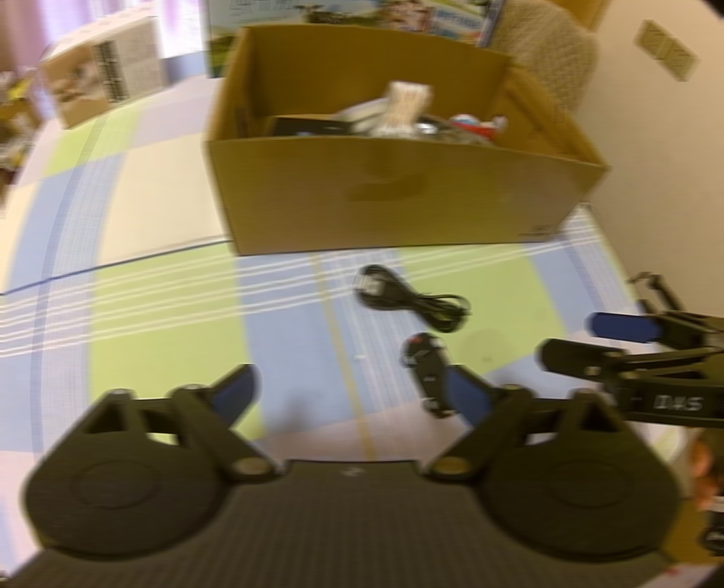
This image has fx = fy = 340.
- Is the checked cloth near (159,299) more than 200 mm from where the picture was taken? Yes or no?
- yes
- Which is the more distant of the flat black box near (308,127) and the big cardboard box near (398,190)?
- the flat black box
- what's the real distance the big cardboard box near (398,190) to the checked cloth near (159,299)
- 216 mm
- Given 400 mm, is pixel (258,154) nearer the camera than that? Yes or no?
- yes
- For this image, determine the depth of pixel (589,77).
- 636 mm
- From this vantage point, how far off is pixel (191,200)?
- 306 mm
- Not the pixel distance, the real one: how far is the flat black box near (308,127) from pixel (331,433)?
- 279 mm
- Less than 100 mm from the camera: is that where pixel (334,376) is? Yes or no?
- no
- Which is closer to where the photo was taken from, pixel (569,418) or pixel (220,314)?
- pixel (569,418)
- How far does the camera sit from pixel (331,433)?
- 227 mm
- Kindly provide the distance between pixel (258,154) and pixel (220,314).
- 135 mm
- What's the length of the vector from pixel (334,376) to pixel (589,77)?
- 1031 mm
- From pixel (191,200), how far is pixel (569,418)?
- 346 mm
